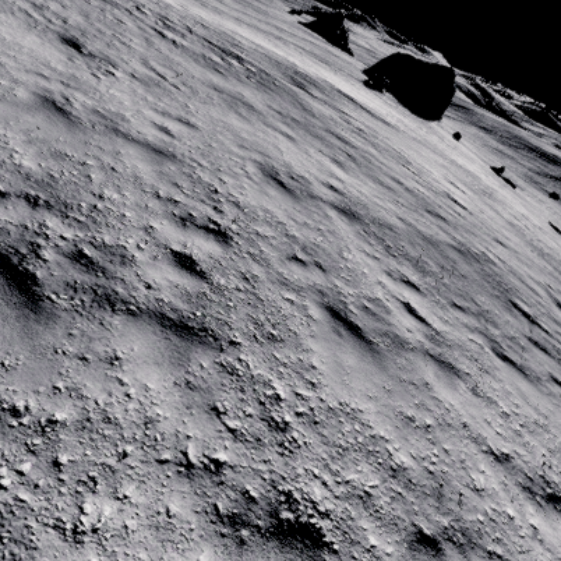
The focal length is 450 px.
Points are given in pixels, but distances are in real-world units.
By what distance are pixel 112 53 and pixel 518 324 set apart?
1203cm

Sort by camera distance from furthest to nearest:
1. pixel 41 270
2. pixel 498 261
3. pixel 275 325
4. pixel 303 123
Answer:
pixel 303 123 → pixel 498 261 → pixel 275 325 → pixel 41 270

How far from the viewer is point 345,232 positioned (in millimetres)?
8920

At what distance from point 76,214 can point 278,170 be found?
5205 mm

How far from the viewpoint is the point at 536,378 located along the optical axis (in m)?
8.65

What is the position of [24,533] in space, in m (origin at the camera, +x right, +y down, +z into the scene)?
(-1.57, 1.54, 3.04)

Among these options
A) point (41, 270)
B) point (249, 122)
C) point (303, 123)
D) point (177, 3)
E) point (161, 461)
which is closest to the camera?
point (161, 461)

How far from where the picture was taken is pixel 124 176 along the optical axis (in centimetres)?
669

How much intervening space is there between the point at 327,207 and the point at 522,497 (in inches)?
241

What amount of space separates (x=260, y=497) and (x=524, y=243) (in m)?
17.1

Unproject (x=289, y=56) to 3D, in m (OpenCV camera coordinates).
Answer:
(0.68, -15.66, 29.71)

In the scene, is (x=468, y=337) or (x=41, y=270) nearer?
(x=41, y=270)

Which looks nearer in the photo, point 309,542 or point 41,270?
point 309,542

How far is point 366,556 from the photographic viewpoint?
3.96 meters

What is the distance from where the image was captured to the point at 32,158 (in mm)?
6027

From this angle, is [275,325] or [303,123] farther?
[303,123]

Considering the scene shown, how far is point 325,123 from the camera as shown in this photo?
16301 millimetres

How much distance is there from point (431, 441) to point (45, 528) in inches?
159

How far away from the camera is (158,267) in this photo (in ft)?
18.0

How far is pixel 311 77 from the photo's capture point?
24.5m

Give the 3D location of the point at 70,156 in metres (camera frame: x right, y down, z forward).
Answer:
(-2.97, -1.79, 6.45)

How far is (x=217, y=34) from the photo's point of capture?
21575mm

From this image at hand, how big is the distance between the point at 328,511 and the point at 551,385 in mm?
6884
